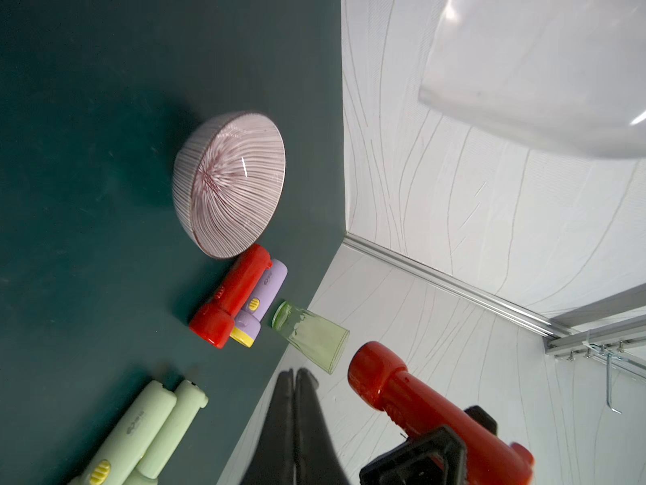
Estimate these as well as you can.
Operator: Guess how far the surface at (482, 29) is from the lens.
A) 8.2 inches
B) 5.3 inches
C) 3.4 inches
D) 12.6 inches
Robot: D
Operator: Which has the lower depth value, the surface at (60, 41) or the surface at (499, 385)?
A) the surface at (499, 385)
B) the surface at (60, 41)
Robot: B
Operator: How far away from the viewer does the surface at (22, 355) sit?
A) 6.2 inches
B) 11.6 inches
Robot: A
Operator: Let me check the distance from the surface at (482, 29) to the surface at (609, 390).
A) 40.2 inches
B) 24.7 inches
C) 106.2 inches
D) 65.4 inches
Robot: B
Operator: Could you tell me how far apart the surface at (499, 385) and the surface at (255, 459) really are?
A) 65.0 inches
B) 31.7 inches
Robot: B
Operator: Depth comparison between the surface at (229, 293) and the surface at (609, 390): which is farther?
A) the surface at (609, 390)
B) the surface at (229, 293)
Robot: A
